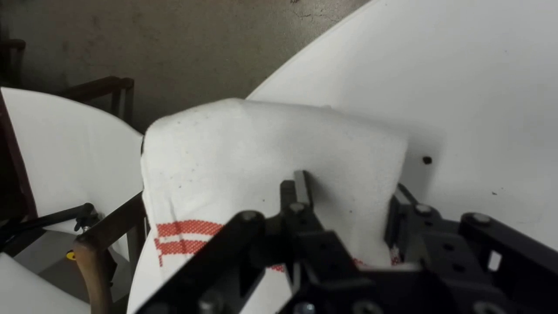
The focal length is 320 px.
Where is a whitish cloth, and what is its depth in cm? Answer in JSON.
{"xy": [227, 147], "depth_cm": 17.5}
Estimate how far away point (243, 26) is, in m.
0.984
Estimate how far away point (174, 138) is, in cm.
18.4
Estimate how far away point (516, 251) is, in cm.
10.4
